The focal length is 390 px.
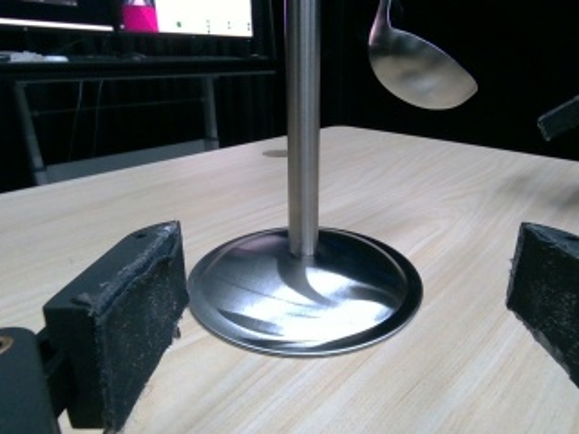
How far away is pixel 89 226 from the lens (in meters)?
0.332

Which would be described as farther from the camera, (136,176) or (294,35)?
(136,176)

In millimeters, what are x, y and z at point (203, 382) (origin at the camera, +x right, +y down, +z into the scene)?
(-38, 73, 175)

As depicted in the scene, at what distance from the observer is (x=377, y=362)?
182 mm

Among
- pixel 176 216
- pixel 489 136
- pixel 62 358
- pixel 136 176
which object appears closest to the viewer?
pixel 62 358

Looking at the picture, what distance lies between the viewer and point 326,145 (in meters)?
0.599

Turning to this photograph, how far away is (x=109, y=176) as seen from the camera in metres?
0.458

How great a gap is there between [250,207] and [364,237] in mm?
123

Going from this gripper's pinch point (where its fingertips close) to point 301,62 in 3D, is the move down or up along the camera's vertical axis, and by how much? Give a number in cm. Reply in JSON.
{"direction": "up", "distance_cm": 9.0}

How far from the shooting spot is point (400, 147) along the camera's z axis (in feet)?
1.910

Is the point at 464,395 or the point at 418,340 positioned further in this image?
the point at 418,340

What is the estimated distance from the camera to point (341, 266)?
248mm

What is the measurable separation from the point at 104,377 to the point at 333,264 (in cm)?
19.2

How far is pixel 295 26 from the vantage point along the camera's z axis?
20.4cm

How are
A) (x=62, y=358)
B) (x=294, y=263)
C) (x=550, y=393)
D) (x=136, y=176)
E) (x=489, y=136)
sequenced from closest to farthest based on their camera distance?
(x=62, y=358) < (x=550, y=393) < (x=294, y=263) < (x=136, y=176) < (x=489, y=136)

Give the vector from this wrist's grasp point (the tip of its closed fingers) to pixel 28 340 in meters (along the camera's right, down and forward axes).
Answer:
(-0.057, 0.013, -0.050)

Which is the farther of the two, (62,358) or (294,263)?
(294,263)

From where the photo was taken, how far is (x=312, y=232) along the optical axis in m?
0.255

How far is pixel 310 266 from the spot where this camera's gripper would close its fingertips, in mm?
139

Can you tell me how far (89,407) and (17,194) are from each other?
413mm

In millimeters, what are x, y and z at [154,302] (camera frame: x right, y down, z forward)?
(-28, 18, 84)

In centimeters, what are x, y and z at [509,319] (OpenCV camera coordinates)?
(12.1, 5.6, 20.8)

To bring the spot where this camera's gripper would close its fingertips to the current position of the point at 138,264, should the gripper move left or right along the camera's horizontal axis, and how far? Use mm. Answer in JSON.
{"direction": "left", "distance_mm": 46}

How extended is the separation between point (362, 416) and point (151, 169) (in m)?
0.406

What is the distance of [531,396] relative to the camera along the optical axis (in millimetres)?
160

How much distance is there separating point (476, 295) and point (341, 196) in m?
0.188

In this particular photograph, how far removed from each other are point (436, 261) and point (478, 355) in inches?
3.68
